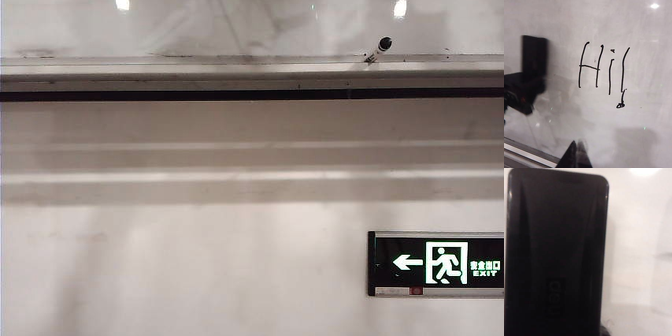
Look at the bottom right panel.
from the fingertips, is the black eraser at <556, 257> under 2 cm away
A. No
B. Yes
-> A
